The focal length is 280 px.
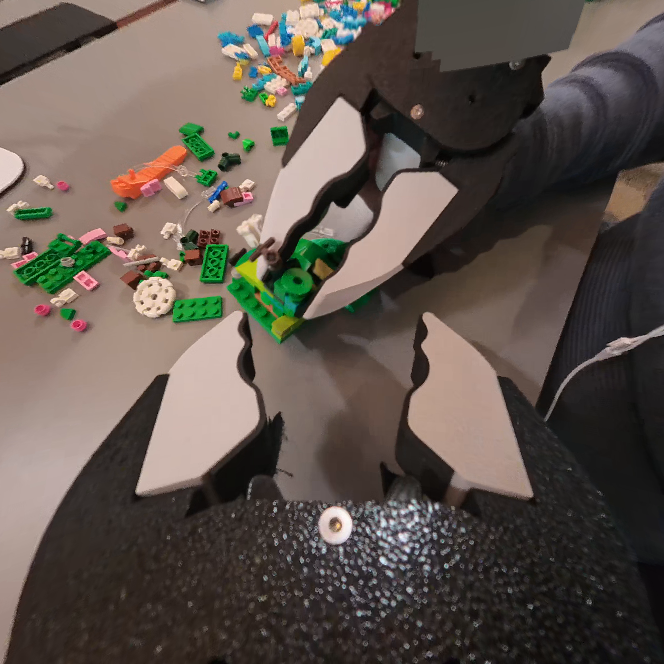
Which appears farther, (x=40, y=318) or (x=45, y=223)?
(x=45, y=223)

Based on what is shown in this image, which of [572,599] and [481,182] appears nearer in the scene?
[572,599]

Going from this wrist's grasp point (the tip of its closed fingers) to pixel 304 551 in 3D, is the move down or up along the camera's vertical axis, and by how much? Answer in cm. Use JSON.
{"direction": "down", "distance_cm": 4.6}

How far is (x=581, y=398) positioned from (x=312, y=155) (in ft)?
0.731

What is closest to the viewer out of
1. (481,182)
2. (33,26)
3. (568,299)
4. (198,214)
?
(481,182)

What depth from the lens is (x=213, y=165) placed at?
0.834 feet

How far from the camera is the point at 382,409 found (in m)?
0.171

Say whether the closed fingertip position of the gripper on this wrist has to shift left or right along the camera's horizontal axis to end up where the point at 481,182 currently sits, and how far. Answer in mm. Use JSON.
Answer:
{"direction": "right", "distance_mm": 66}

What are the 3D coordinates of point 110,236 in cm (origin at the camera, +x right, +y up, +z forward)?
(-17.4, 7.5, 21.9)

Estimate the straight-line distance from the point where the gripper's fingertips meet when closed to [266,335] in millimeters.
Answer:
64

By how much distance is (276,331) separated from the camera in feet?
0.523

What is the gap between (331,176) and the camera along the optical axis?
5.23 inches

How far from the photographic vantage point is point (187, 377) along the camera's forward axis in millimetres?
86

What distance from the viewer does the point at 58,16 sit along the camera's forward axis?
13.96 inches

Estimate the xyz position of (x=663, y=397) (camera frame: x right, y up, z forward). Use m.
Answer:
(0.154, -0.031, 0.130)

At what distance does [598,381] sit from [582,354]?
0.019 metres

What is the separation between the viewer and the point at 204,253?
21.5 centimetres

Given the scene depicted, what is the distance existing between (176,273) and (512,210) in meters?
0.281

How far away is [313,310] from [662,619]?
269 millimetres

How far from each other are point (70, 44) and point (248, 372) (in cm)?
51.3

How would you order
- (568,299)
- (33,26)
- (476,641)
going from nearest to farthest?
(476,641) → (568,299) → (33,26)

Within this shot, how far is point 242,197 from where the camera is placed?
230mm

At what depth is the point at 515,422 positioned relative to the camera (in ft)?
0.242

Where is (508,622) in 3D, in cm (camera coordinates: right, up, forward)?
(2.5, -4.1, 4.0)

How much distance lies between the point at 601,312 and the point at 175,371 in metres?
0.258

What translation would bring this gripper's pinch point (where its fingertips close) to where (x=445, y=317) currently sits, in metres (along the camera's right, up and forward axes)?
(0.081, 0.001, 0.054)
